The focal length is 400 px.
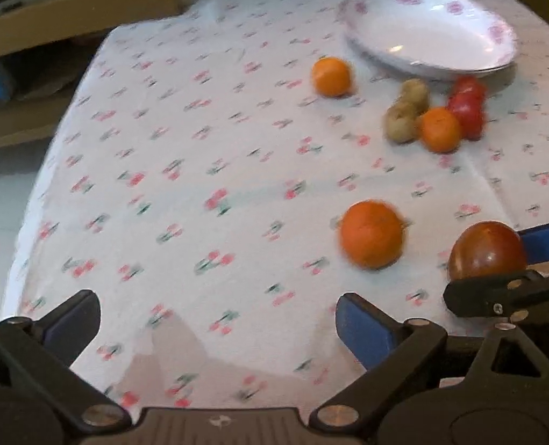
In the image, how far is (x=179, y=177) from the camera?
25.8 centimetres

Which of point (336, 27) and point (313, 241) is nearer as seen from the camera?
point (313, 241)

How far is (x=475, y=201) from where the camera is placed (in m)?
0.238

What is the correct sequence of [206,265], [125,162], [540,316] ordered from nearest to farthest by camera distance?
[540,316], [206,265], [125,162]

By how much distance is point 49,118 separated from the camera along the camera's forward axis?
54.2 centimetres

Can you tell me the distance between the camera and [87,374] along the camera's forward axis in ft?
0.561

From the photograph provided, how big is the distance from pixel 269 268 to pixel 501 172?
0.180m

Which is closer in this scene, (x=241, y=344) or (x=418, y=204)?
(x=241, y=344)

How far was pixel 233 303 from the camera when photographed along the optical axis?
0.659 ft

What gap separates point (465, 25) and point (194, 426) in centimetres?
44.9

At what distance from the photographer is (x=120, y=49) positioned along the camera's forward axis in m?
0.382

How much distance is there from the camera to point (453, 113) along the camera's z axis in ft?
0.854

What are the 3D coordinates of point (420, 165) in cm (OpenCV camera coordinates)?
(10.1, -3.8, 25.9)

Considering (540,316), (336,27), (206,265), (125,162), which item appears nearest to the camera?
(540,316)

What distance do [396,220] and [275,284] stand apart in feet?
0.234

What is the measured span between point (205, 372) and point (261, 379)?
0.026m

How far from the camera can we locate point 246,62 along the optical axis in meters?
0.347

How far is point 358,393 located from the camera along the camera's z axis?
0.068 m

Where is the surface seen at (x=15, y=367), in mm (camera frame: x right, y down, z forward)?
(-52, 31, 66)

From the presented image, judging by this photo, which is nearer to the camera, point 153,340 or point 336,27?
point 153,340

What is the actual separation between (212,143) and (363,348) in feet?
0.631

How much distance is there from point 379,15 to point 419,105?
159 millimetres

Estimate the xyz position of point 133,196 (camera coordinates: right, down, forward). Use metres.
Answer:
(-0.091, -0.017, 0.247)
